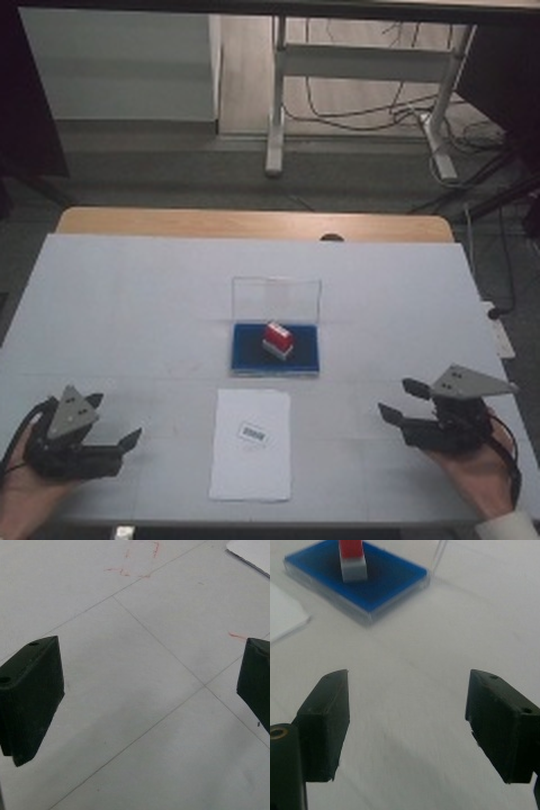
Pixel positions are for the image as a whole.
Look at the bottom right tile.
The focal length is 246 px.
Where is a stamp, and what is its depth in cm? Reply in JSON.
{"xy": [351, 562], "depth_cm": 22.8}
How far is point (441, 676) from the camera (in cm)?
18.7
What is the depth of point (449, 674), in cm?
18.8
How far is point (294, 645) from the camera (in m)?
0.21
